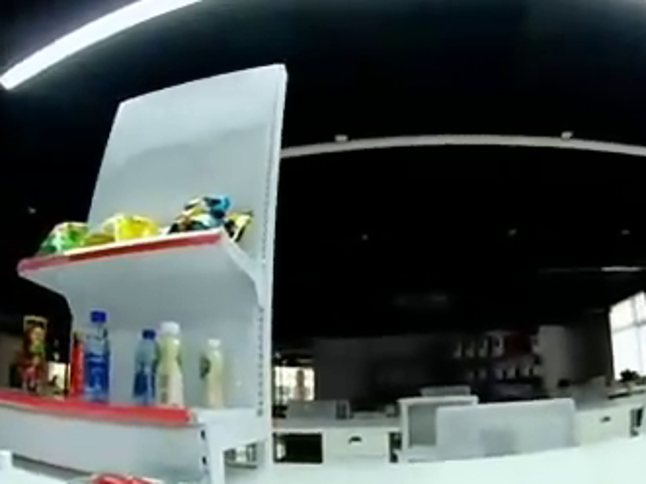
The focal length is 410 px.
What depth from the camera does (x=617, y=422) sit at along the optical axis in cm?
188.8

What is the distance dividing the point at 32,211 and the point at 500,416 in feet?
15.07

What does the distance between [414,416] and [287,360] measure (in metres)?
2.29

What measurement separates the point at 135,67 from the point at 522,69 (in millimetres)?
2554

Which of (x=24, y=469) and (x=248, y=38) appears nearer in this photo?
(x=24, y=469)

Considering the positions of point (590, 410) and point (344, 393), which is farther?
point (344, 393)

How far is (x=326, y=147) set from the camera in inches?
113.03

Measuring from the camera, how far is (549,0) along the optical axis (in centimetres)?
185.8

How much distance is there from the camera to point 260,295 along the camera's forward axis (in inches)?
43.09

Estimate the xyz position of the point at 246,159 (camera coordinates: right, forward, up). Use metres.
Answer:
(-0.244, 1.294, 0.269)

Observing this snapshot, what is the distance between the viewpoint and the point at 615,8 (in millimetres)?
1732

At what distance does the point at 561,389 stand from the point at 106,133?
15.779 feet

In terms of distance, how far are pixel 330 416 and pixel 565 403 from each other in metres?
2.79

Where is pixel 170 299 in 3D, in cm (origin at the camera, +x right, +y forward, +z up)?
(-43.2, 110.4, -14.9)

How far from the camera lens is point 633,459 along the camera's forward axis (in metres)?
0.61

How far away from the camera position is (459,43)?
90.30 inches

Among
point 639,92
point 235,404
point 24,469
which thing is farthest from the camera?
point 639,92

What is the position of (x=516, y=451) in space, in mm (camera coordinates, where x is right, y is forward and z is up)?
(553, 975, -588)

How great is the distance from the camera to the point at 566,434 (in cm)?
94.9

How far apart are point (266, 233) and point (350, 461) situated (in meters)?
1.67

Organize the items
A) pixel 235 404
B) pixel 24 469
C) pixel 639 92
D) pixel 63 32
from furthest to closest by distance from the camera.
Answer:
pixel 639 92, pixel 63 32, pixel 235 404, pixel 24 469

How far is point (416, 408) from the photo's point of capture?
215.1cm

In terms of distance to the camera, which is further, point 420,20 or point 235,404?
point 420,20
